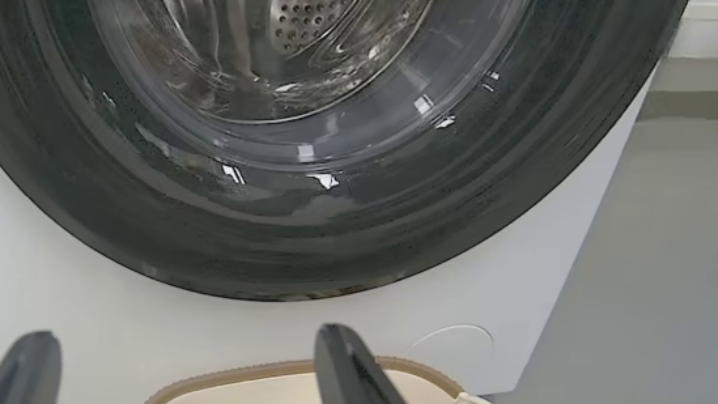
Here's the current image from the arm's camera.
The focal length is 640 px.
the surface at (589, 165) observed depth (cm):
58.5
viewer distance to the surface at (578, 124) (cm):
48.8
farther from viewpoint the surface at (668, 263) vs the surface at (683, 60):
surface at (683, 60)
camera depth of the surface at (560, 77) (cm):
47.3
